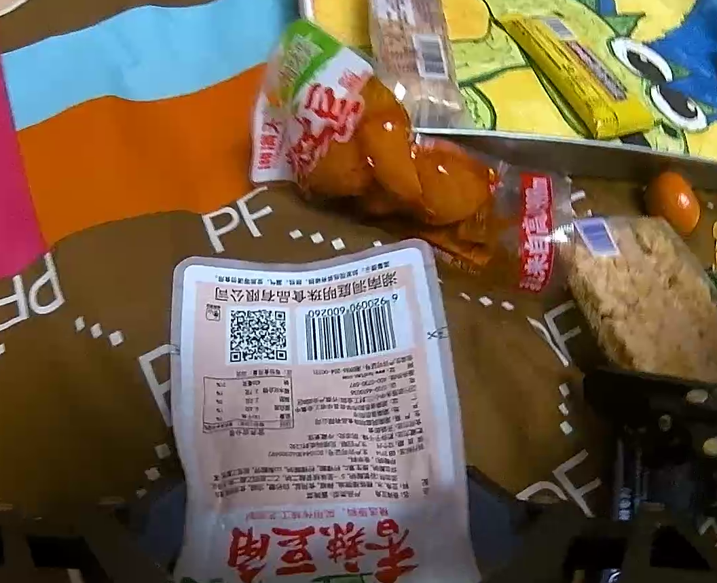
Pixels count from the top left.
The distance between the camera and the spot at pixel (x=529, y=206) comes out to 20 cm.
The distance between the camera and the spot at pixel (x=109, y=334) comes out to 15 cm.
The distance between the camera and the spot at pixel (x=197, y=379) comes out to 15 cm.
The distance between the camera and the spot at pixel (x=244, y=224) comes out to 20 cm.
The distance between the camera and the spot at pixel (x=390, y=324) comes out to 15 cm.
